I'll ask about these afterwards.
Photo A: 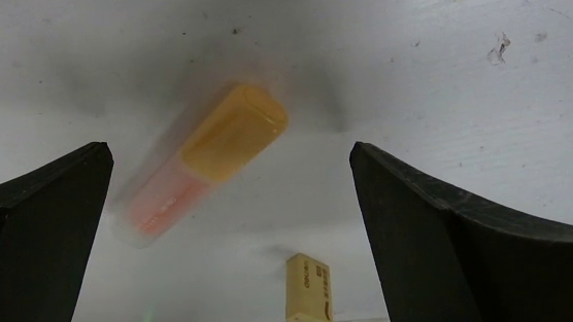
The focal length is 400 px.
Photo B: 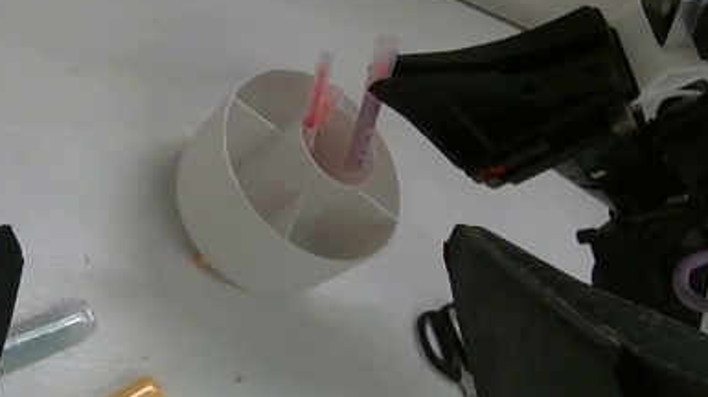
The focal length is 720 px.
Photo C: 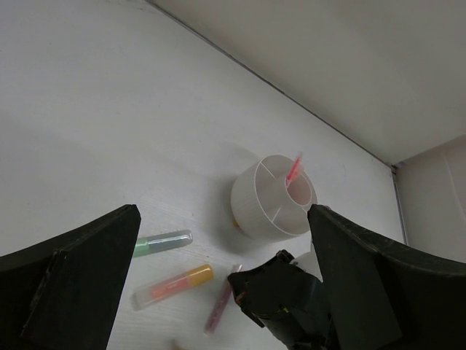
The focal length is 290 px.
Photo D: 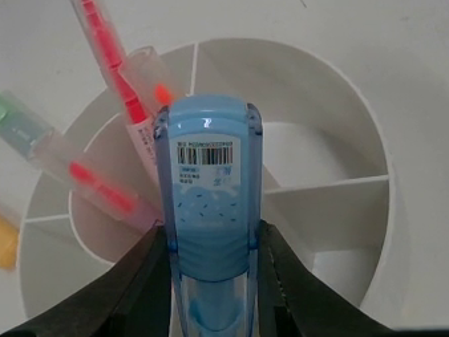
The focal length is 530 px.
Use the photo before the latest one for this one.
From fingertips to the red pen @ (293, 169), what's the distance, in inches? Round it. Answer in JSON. {"result_in": 13}
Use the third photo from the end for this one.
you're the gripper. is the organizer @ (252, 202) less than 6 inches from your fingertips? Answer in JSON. {"result": false}
